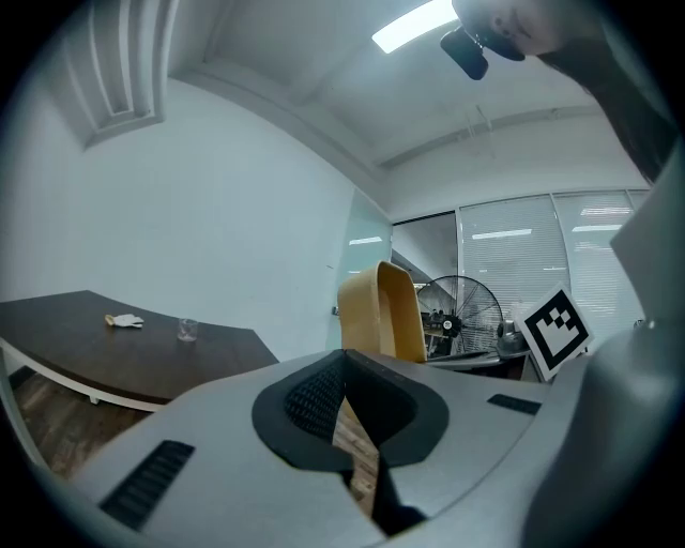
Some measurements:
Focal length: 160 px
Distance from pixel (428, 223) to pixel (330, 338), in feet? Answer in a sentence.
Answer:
distance from pixel (330, 338) to pixel (428, 223) is roughly 7 ft
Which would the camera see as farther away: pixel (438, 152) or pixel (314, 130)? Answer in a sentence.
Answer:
Of pixel (438, 152) and pixel (314, 130), the one with the larger depth is pixel (438, 152).
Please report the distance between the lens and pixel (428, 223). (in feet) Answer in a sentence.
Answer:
From the viewpoint of this photo, pixel (428, 223) is 7 ft away.
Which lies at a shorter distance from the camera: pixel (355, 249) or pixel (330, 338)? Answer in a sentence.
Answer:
In the comparison between pixel (355, 249) and pixel (330, 338), the closer to the camera is pixel (330, 338).
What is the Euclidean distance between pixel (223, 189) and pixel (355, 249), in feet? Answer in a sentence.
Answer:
Going straight from pixel (223, 189) to pixel (355, 249) covers 5 ft.
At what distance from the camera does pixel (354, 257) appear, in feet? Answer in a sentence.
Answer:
The distance from the camera to pixel (354, 257) is 6 ft.
